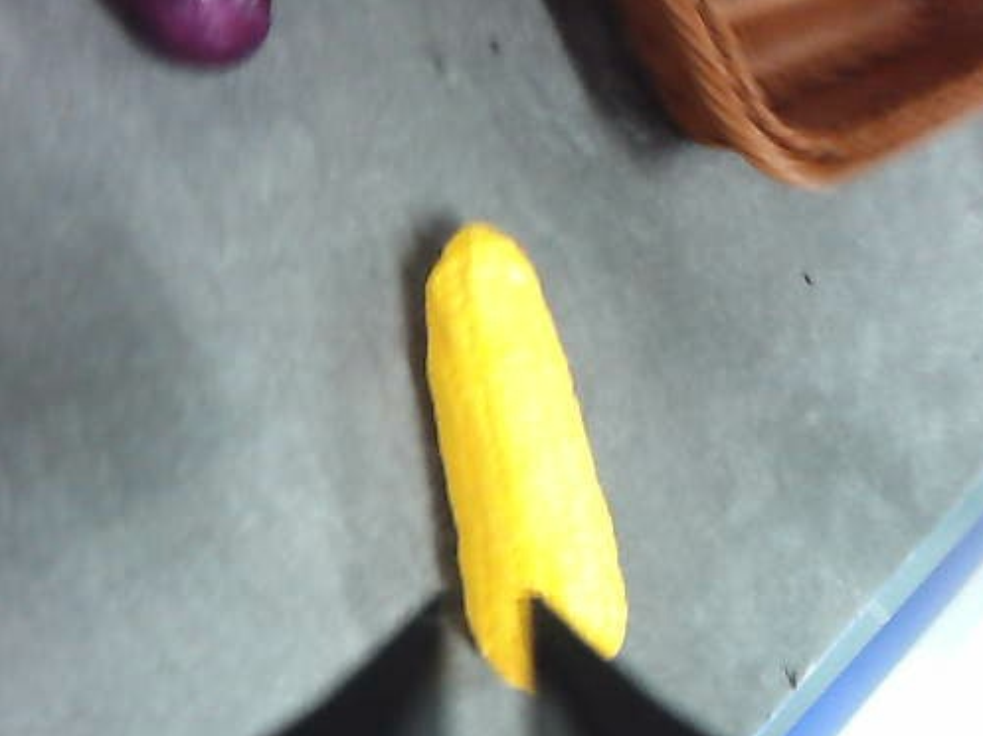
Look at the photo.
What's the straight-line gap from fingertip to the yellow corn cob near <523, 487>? 4.1in
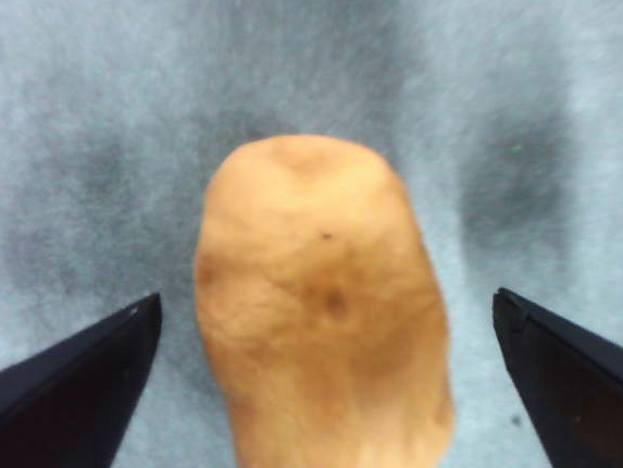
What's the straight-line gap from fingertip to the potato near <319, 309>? 0.7in
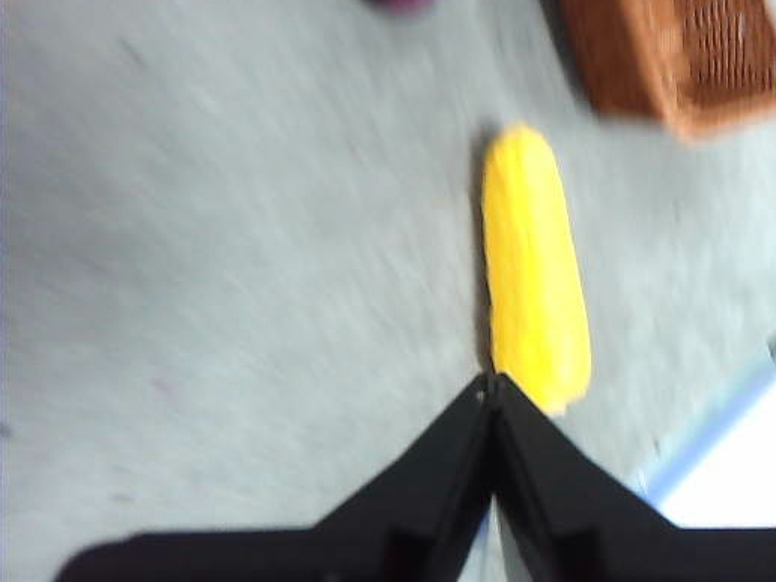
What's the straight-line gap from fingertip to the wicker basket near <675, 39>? 16.6in
